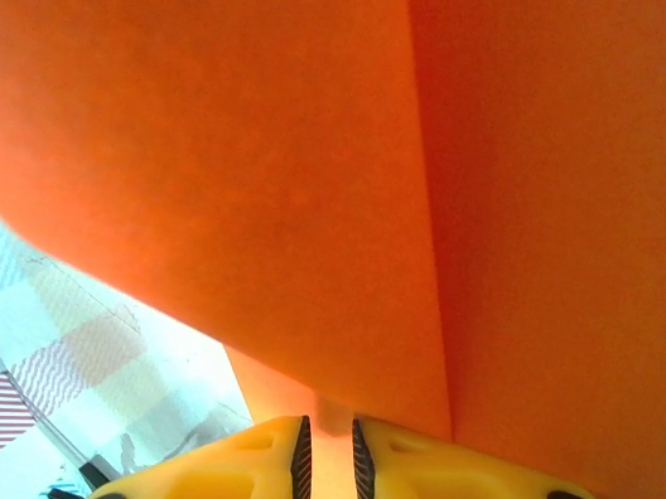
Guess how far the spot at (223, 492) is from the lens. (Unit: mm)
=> 69 mm from the camera.
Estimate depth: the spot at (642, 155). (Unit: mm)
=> About 44 mm.
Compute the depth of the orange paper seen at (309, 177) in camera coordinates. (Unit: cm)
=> 6.4 cm or so.
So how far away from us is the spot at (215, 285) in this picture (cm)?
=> Maybe 7.3 cm.
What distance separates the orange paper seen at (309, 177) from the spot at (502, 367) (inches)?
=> 1.4 in
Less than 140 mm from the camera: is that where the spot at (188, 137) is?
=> Yes
